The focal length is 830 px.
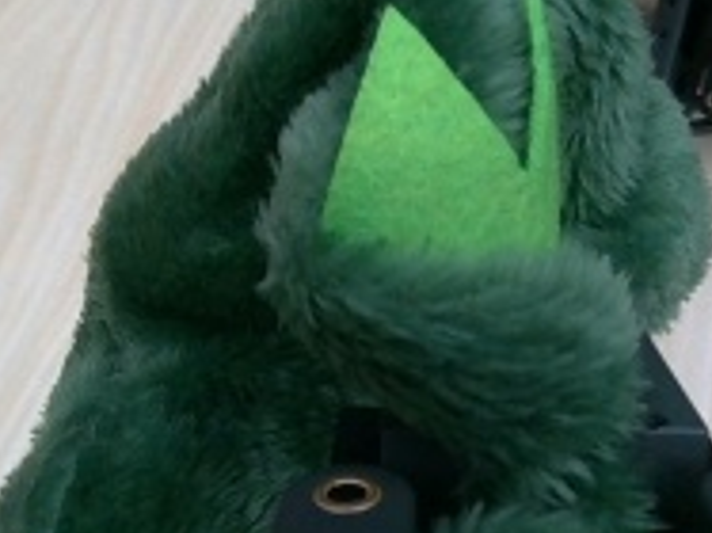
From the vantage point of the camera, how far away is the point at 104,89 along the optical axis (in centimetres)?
34.1

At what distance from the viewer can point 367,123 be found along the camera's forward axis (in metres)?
0.085

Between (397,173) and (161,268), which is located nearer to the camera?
(397,173)

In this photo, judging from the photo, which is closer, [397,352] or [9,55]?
[397,352]

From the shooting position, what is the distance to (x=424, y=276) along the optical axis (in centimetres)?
7.8

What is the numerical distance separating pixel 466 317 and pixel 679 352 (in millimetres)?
194

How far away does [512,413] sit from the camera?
0.249ft

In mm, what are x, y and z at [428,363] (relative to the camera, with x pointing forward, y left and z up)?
(77, -7, -9)

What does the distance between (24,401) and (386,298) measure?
214mm

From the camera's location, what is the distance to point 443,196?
8.2 centimetres

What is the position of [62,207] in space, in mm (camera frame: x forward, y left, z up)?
(307, 103, 21)

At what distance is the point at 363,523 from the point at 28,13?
358mm

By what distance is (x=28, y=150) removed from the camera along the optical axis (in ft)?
1.066

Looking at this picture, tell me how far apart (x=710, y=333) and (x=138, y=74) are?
0.239 metres

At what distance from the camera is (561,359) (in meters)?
0.075

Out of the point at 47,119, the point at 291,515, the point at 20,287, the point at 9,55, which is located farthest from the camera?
the point at 9,55

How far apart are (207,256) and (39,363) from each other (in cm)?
17.6

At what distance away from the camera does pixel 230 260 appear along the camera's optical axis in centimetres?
11.2

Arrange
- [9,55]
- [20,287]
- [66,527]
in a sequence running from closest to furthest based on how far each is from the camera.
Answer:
[66,527] < [20,287] < [9,55]

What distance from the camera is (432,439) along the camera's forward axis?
8.1 centimetres

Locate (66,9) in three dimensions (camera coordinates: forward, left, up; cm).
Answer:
(37.2, 12.2, 10.9)

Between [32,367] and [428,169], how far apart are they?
0.219 m

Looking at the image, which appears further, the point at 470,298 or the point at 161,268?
the point at 161,268
